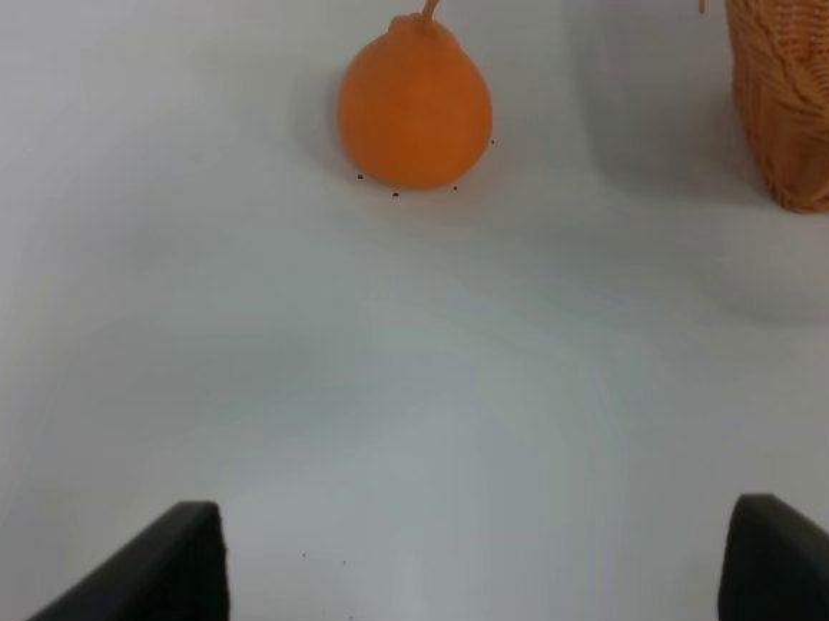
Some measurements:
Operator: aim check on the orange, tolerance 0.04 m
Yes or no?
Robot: yes
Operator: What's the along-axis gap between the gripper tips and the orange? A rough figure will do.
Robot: 0.35 m
